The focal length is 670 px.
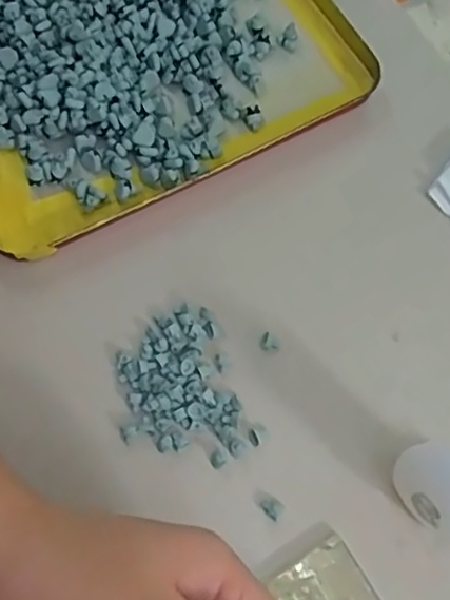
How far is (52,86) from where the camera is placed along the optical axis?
13.99 inches

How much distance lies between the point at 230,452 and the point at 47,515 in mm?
107

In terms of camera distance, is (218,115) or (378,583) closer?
(378,583)

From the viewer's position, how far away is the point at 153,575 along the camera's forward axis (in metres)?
0.216

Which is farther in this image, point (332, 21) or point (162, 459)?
point (332, 21)

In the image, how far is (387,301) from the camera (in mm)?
345

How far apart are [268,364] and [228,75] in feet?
0.559

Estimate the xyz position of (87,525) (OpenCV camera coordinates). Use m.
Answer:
(-0.046, 0.076, 0.226)

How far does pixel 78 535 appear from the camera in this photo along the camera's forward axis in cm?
22.0

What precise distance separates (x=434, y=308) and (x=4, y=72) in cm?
27.0

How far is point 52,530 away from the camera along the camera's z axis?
0.721 feet

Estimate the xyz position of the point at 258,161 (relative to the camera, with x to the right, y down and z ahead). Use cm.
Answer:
(1.8, -7.6, 36.3)

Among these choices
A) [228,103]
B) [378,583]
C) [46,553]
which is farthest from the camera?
[228,103]

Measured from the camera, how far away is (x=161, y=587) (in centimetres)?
21.4

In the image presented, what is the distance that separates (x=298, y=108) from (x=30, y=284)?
17.9 centimetres

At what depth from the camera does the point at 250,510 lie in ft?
1.001

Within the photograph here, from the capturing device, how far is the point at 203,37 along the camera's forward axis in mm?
384

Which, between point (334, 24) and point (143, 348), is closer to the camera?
point (143, 348)

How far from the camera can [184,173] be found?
0.353 meters

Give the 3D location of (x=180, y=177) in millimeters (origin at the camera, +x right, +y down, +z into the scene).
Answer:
(-24, -66, 353)

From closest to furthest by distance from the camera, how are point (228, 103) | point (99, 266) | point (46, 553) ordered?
point (46, 553)
point (99, 266)
point (228, 103)

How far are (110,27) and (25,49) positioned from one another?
2.02 inches

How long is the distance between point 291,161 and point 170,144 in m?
0.067
